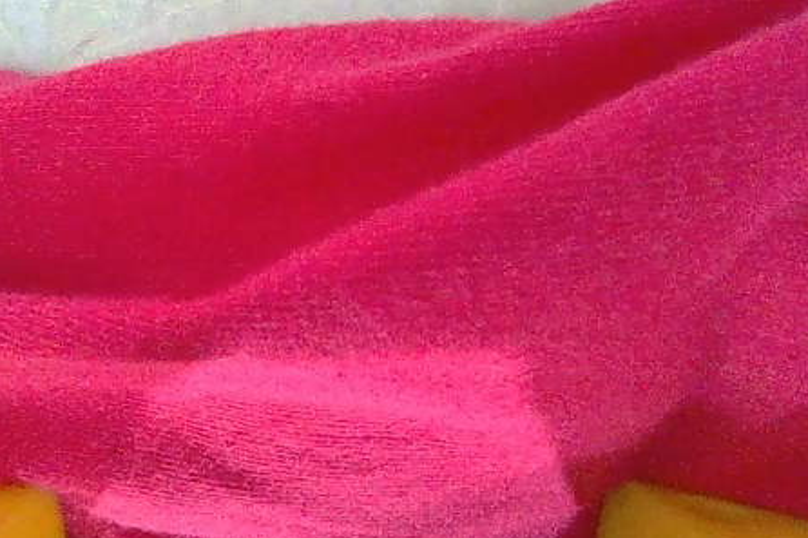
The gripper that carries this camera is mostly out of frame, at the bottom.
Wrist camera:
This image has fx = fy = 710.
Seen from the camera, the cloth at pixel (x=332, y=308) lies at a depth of 80 millimetres.
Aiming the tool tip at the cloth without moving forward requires 0 millimetres to the left and 31 millimetres up.
